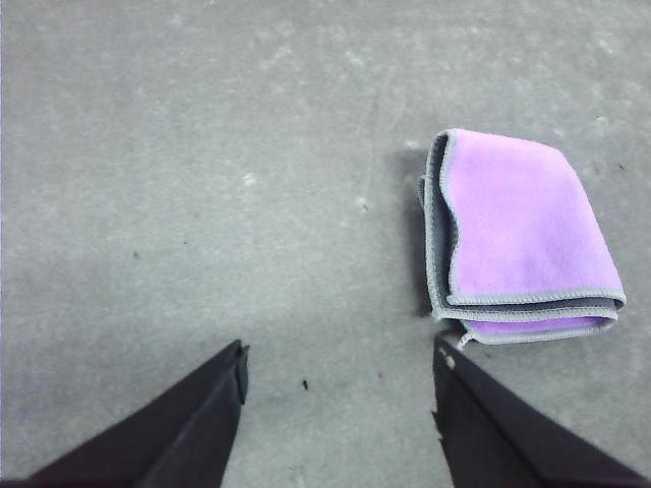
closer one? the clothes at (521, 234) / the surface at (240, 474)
The surface at (240, 474) is in front.

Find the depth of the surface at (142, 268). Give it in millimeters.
The depth is 273 millimetres.

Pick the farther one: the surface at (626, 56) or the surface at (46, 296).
The surface at (626, 56) lies farther out.

